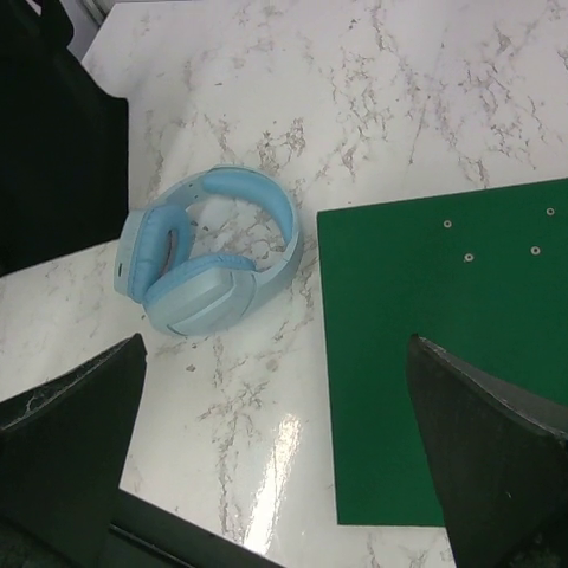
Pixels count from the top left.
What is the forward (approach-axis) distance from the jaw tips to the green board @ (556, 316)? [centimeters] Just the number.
14.2
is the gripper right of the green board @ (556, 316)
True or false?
false
